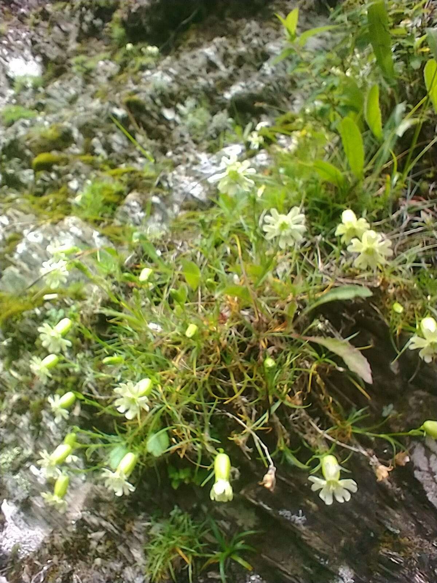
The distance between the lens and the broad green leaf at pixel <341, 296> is thirty-seven centimetres.
